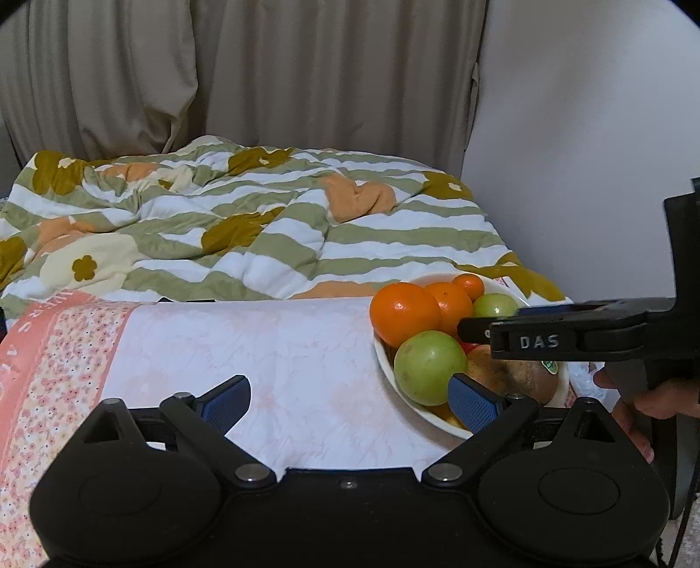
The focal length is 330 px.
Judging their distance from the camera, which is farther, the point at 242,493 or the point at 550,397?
the point at 550,397

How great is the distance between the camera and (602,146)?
1.820ft

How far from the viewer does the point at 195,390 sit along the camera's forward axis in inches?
9.93

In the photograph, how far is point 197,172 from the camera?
0.904 m

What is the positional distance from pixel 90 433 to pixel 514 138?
1192 millimetres

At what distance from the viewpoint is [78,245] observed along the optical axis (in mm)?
572

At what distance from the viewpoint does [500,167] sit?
1001 mm

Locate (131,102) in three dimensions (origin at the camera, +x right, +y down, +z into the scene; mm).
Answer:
(-859, -799, 878)

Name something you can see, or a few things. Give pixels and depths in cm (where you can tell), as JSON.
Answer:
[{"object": "pink-and-white tablecloth", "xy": [263, 350], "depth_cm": 29.2}, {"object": "rumpled striped quilt", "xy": [263, 219]}, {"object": "bowl", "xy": [438, 420], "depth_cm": 22.3}]

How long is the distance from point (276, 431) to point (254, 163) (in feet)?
3.299

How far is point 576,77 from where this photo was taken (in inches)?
21.85

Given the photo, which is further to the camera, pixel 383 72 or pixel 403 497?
pixel 383 72

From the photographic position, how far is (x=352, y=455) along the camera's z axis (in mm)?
233

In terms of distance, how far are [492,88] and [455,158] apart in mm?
368

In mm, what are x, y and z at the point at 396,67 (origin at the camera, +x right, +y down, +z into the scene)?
(181, -946, 1043)

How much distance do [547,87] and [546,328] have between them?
975 millimetres

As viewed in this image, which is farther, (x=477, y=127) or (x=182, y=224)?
(x=477, y=127)

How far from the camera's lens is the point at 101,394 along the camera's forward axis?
22.9 centimetres
